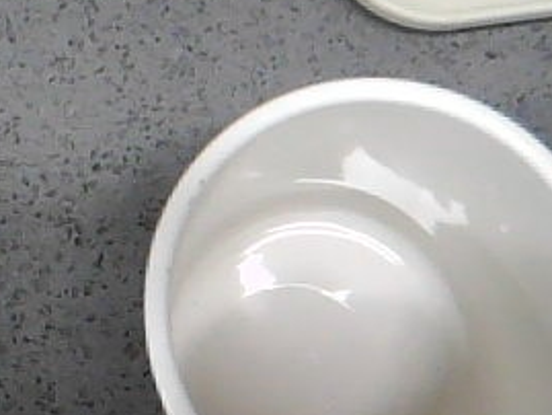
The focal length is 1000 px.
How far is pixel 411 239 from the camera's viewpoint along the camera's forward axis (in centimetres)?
26.6

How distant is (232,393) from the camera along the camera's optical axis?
26.6 centimetres

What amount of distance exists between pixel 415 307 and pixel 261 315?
0.042 meters

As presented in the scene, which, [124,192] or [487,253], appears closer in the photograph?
[487,253]

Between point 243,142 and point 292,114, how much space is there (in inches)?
0.46

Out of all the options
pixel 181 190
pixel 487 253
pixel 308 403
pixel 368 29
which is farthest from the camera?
pixel 368 29

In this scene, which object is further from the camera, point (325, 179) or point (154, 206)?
point (154, 206)

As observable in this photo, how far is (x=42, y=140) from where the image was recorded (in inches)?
10.95

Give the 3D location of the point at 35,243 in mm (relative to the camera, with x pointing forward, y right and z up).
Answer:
(270, -65, -10)

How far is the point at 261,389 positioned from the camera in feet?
0.879

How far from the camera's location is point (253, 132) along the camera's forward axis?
19.9cm

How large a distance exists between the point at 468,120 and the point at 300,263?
8.2 cm

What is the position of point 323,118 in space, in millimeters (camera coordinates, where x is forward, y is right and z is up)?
(208, 10, 18)

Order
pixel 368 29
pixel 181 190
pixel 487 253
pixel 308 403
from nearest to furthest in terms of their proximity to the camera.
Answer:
pixel 181 190, pixel 487 253, pixel 308 403, pixel 368 29

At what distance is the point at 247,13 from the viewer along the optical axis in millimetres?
297

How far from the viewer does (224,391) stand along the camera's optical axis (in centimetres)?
26.6

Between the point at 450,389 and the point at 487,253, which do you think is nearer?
the point at 487,253

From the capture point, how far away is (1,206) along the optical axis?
0.272 m

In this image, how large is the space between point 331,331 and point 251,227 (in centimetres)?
3.7

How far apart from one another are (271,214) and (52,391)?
7.4 cm

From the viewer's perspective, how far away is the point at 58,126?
0.280 m

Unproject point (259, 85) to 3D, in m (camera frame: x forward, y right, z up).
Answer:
(0.292, -0.005, 0.035)

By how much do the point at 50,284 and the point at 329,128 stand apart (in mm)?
98
